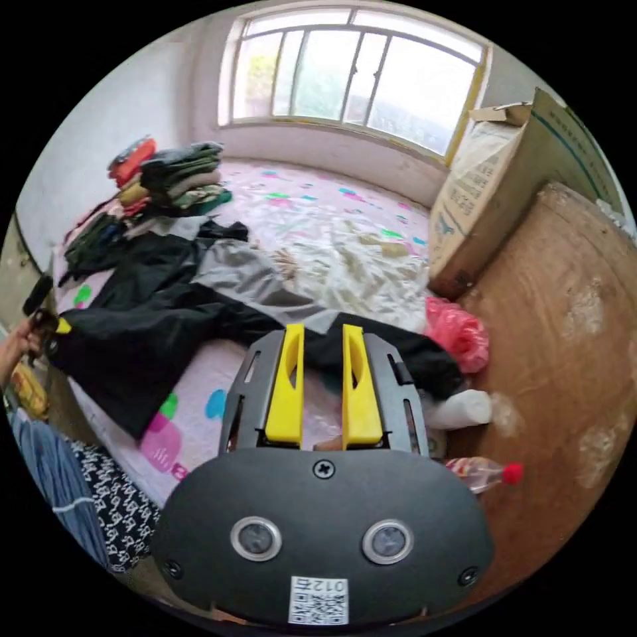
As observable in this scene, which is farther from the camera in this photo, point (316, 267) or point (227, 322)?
point (316, 267)

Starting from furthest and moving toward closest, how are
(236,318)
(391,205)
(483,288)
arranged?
(391,205) → (483,288) → (236,318)

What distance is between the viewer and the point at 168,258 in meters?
0.468

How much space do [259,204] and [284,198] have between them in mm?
183

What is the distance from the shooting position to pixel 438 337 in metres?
0.535

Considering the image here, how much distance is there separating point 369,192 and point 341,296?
1.366m

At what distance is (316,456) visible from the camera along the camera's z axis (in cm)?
4.8

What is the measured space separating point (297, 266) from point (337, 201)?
82.5cm

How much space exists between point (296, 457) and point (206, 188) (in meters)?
1.154

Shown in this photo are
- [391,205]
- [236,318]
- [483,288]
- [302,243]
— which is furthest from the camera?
[391,205]

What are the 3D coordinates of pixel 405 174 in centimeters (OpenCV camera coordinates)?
(81.6, -142.6, 132.7)

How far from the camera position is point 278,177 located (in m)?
1.278

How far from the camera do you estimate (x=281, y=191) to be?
1.105 metres

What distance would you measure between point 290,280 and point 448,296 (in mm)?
702

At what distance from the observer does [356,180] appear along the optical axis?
151.0 cm

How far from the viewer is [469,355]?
439 mm

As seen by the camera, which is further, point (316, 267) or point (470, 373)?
point (316, 267)

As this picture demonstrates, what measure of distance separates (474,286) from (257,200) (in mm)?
1269

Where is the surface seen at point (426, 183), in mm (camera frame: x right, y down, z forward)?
(1019, -1342, 1299)

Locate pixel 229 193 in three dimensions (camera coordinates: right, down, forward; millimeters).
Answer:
(-559, -802, 897)

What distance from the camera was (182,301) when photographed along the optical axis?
0.392 meters

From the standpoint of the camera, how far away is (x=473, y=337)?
0.444 metres

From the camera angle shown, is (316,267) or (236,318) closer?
(236,318)
